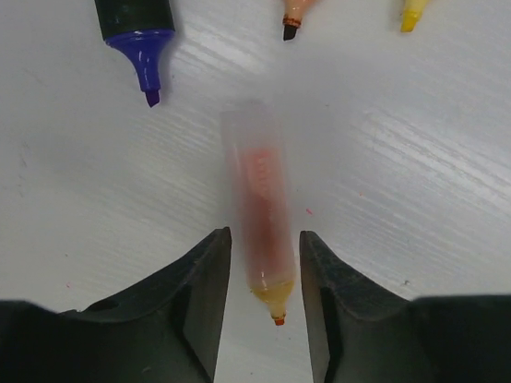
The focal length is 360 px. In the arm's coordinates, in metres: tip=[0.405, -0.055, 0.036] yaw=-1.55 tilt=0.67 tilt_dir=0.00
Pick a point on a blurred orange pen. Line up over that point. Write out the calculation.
Blurred orange pen: pixel (256, 201)
Where the gripper would land: (265, 224)
Offset right in the picture ≈ -0.004 m
Offset up in the picture ≈ 0.011 m
Picture right, in the arm's axes = (cos(yaw), sin(yaw)) = (cos(-1.55), sin(-1.55)) = (0.021, -1.000)
Picture up, in the arm's axes = (-sin(yaw), cos(yaw)) = (1.000, 0.021)
Move = offset right × picture right + offset up × picture up = -0.004 × (0.021, -1.000) + 0.011 × (1.000, 0.021) = (0.011, 0.004) m
Target = tip + move = (0.405, -0.055) + (0.011, 0.004) = (0.416, -0.051) m
Distance to move = √(0.011² + 0.004²) = 0.012 m
Already lined up (within 0.02 m)? 0.012 < 0.02, so yes
